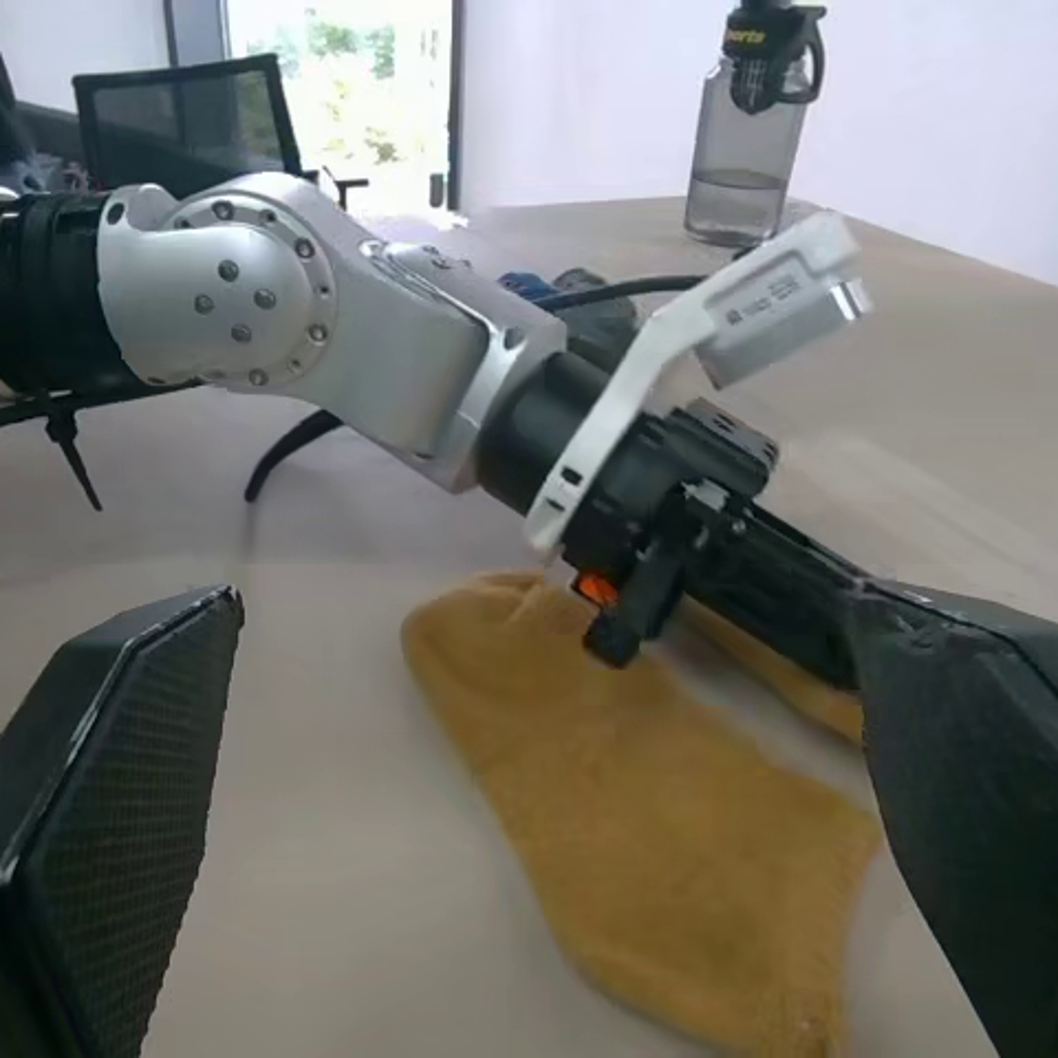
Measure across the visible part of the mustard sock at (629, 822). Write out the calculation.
Physical size ≈ 13.9 cm
Opposite edges: (406, 655), (841, 981)
Size in pixels = √((841 - 406)² + (981 - 655)²) = 544 px
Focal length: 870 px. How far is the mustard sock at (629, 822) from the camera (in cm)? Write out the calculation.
Depth = focal length · physical size / size in pixels = 870 · 13.9 / 544 = 22.2 cm
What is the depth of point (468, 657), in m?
0.261
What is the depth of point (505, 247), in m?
0.689
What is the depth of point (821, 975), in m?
0.185
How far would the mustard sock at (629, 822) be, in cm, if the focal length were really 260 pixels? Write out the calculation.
Depth = focal length · physical size / size in pixels = 260 · 13.9 / 544 = 6.6 cm
